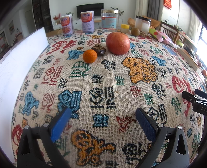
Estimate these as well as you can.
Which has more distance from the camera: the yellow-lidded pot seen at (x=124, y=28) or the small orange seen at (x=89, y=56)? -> The yellow-lidded pot.
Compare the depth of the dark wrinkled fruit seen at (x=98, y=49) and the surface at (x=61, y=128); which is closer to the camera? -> The surface at (x=61, y=128).
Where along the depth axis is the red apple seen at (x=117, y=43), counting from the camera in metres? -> 0.169m.
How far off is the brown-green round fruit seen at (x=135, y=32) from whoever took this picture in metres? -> 0.302m.
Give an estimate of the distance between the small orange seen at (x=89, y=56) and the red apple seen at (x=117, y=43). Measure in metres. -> 0.075m.
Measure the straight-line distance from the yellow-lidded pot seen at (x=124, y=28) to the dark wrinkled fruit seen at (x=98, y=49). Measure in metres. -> 0.289m.
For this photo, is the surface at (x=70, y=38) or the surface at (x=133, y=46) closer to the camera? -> The surface at (x=133, y=46).
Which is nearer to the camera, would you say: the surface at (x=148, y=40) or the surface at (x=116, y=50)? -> The surface at (x=116, y=50).
